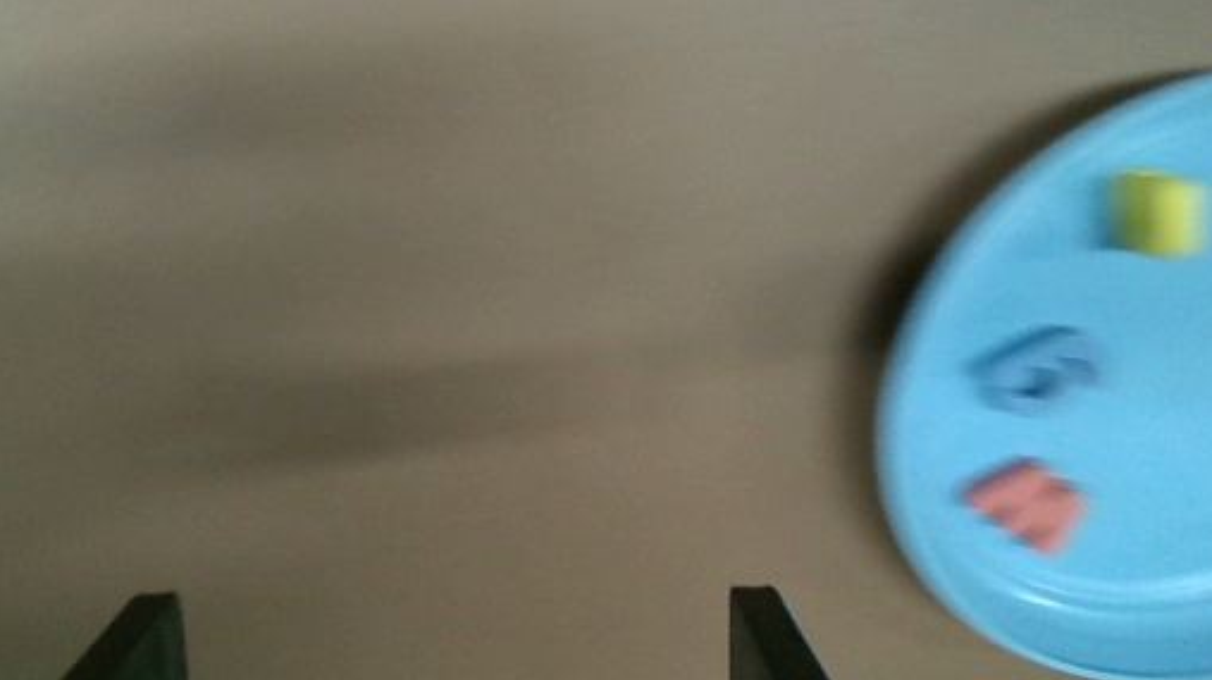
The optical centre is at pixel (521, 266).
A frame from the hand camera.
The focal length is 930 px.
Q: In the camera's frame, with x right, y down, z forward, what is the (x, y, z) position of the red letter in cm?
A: 16.2, 7.7, 29.4
